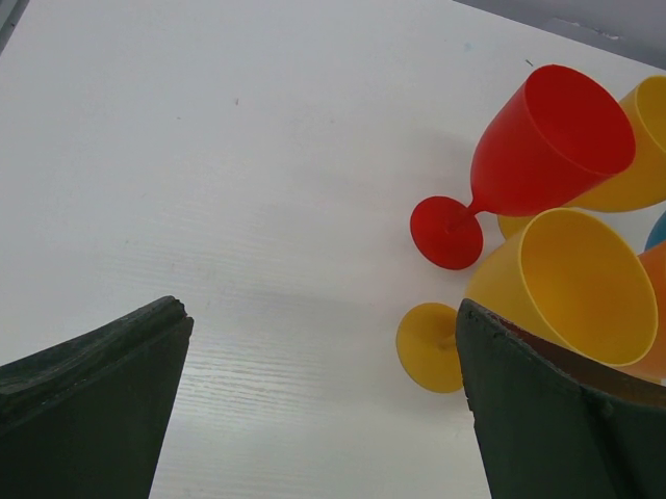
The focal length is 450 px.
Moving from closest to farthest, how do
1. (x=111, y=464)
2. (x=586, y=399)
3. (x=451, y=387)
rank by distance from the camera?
(x=586, y=399)
(x=111, y=464)
(x=451, y=387)

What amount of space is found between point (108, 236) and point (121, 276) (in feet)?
0.110

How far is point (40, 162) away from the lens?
34.9cm

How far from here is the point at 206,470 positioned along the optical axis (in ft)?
0.974

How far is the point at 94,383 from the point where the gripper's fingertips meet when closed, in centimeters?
7.3

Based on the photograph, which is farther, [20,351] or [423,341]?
[423,341]

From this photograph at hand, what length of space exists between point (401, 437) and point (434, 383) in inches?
1.99

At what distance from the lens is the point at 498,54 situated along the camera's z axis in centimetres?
54.5

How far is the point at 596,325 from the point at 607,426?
0.735ft

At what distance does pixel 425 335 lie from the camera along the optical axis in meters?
0.372

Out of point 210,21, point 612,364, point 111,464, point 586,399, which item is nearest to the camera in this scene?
point 586,399

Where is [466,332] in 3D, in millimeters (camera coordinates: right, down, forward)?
(40, 25, 135)

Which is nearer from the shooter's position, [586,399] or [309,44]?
[586,399]

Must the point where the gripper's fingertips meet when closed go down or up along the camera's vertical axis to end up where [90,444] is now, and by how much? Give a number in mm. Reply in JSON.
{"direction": "down", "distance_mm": 22}

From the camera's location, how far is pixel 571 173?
26.4cm

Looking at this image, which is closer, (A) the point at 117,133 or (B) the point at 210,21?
(A) the point at 117,133

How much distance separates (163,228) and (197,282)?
0.170 ft

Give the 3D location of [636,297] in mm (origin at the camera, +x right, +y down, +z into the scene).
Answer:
(164, 26, 241)

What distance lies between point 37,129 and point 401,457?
382 mm

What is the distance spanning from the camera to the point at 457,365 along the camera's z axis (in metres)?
0.369

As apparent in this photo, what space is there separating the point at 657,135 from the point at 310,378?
1.057 feet

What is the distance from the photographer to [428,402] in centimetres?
35.4

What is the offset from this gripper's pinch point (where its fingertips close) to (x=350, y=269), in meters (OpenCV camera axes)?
(0.019, -0.001, 0.232)

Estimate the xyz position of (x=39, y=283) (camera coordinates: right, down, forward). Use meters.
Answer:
(-0.207, 0.024, 0.315)

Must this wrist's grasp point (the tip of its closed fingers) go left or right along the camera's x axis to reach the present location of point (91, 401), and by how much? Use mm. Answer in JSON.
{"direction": "left", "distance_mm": 45}

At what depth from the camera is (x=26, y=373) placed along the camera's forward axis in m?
0.084

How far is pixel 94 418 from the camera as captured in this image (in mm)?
92
